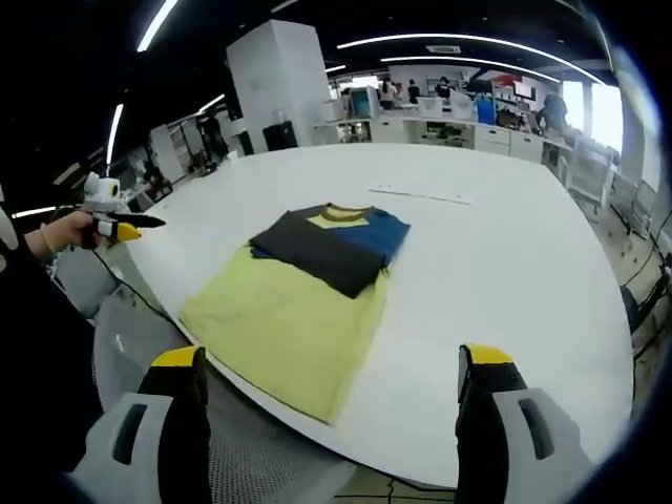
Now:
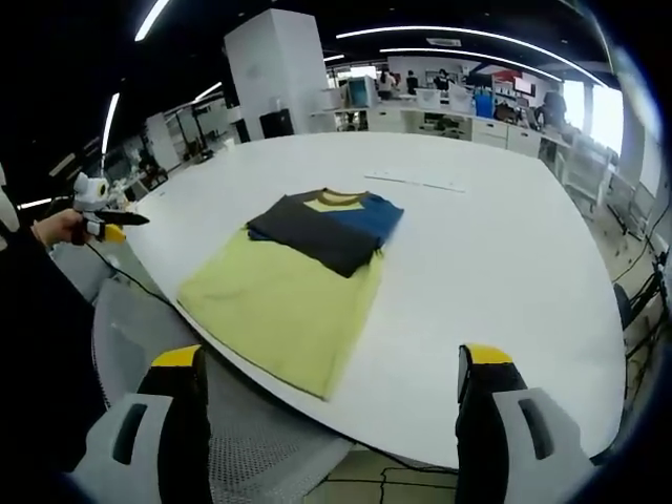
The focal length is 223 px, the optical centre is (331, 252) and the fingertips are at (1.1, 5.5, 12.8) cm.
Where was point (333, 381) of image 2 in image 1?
[337, 405]
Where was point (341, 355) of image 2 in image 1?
[346, 378]
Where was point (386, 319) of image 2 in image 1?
[392, 341]
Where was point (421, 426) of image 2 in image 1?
[426, 447]
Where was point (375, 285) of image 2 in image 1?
[381, 305]
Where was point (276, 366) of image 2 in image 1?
[279, 390]
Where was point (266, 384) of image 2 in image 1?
[268, 407]
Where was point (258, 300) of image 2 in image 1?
[261, 321]
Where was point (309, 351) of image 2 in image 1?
[312, 374]
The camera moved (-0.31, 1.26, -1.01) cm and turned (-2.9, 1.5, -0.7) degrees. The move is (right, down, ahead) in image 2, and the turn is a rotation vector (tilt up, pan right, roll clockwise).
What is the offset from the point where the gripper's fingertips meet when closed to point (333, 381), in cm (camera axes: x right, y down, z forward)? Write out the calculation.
In image 1: (337, 405)
Lens distortion: too large to triangulate
Estimated depth ~ 22.9 cm
Right of the camera ~ 0.2 cm
Down from the camera ~ 15.1 cm
From the fingertips = (right, down, depth) - fingertips = (0.2, 15.1, 22.9) - (1.1, 5.5, 12.8) = (-0.9, 9.6, 10.1) cm
If I closed now, would that point be between the fingertips? no
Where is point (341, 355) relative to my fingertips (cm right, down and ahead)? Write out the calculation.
In image 1: (346, 378)
Lens distortion: too large to triangulate
Estimated depth ~ 25.4 cm
Right of the camera ~ 1.3 cm
Down from the camera ~ 12.6 cm
From the fingertips = (right, down, depth) - fingertips = (1.3, 12.6, 25.4) - (1.1, 5.5, 12.8) = (0.2, 7.1, 12.6) cm
If I closed now, would that point be between the fingertips? no
